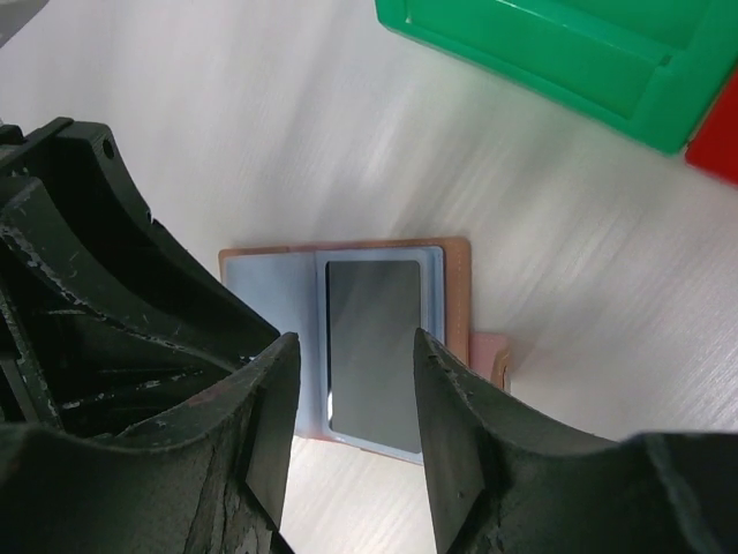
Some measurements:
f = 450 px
Does the gap between the lens and the spot at pixel 705,403 exceed 30 centimeters?
no
Please estimate how far the spot at pixel 469,137 lies from the spot at pixel 678,349. Measure in centimeters. Number only.
11.1
Depth of the spot at pixel 469,137 minus depth of the spot at pixel 631,386 (centimeters)? Number only.
3.0
Estimate the camera's range to the spot at pixel 221,164. Measure in centimeters. Number only.
28.0
what depth is the spot at pixel 276,201 at
Measure in centimeters. Number only.
25.5
What's the camera's distance to the spot at pixel 718,342 (centimeters)? Number only.
14.5
